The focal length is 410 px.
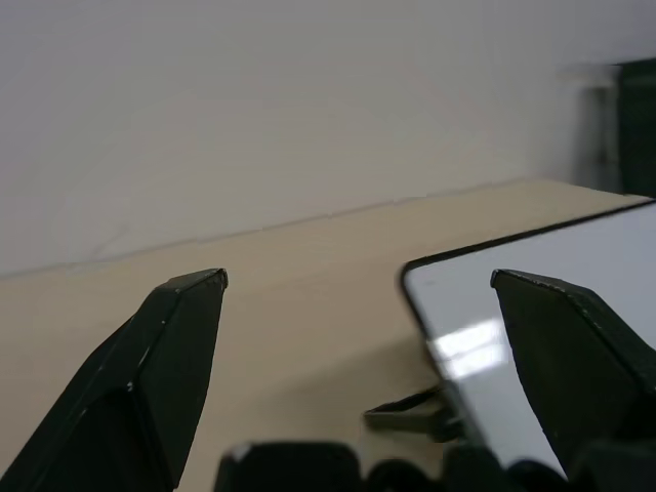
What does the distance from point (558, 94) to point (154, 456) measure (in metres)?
0.921

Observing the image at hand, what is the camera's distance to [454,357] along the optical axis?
191 millimetres

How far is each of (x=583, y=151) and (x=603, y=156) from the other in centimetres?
6.1

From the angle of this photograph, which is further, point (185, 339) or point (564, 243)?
point (564, 243)

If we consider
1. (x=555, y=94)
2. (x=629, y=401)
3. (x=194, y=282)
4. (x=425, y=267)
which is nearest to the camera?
(x=629, y=401)

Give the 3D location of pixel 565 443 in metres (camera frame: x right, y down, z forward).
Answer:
(0.044, 0.036, 0.074)

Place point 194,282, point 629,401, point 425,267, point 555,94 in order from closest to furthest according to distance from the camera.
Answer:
point 629,401, point 194,282, point 425,267, point 555,94

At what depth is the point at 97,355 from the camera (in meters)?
0.063

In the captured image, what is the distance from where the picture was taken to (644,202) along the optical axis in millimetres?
281

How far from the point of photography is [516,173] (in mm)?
802

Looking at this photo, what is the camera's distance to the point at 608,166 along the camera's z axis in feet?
2.876

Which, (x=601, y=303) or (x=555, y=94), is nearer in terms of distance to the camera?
(x=601, y=303)

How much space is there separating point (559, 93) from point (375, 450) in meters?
0.797

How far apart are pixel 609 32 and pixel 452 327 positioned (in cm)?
87.9

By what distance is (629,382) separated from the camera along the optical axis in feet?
0.200

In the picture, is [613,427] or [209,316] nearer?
[613,427]

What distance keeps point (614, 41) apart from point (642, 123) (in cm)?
17.5

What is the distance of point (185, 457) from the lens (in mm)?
74

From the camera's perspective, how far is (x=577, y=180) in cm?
86.0

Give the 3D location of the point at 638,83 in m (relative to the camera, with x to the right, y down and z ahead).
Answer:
(0.617, -0.330, 0.792)

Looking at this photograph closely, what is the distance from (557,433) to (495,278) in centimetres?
4.1

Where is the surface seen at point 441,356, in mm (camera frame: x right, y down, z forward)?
(53, 51, 189)

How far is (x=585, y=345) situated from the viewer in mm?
70
